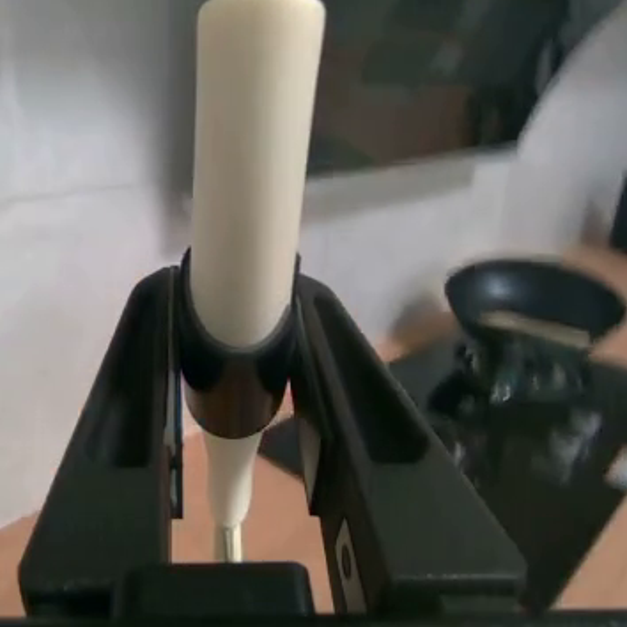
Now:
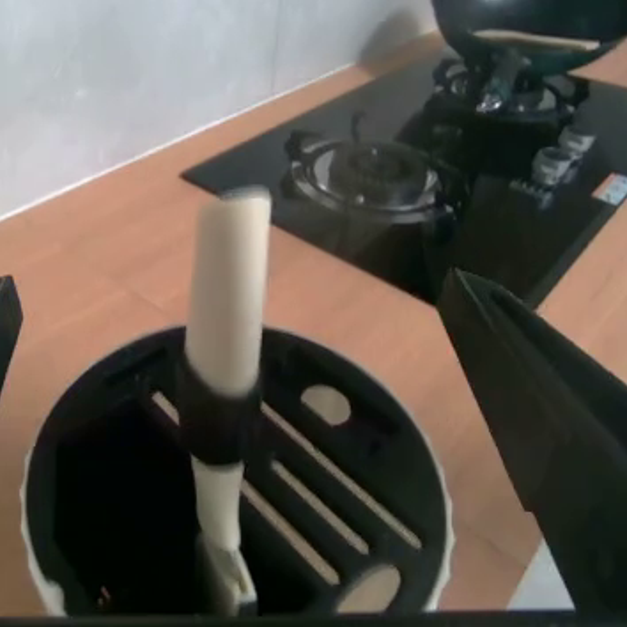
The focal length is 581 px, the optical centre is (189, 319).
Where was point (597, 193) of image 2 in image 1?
[610, 473]
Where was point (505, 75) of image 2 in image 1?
[513, 364]
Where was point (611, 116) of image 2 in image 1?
[616, 394]
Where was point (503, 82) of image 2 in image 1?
[513, 370]
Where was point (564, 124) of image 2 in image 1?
[573, 403]
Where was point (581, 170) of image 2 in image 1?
[594, 449]
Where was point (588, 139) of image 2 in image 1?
[596, 416]
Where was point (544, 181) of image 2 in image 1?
[561, 457]
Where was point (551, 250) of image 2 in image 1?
[572, 526]
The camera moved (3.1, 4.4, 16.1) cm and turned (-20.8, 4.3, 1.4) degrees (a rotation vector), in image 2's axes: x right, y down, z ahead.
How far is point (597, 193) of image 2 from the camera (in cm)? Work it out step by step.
In image 1: (610, 473)
Lens distortion: too large to triangulate
Depth by eye ≈ 65.6 cm
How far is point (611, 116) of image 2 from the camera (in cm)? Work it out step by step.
In image 1: (616, 394)
Lens distortion: too large to triangulate
Depth by eye ≈ 80.3 cm
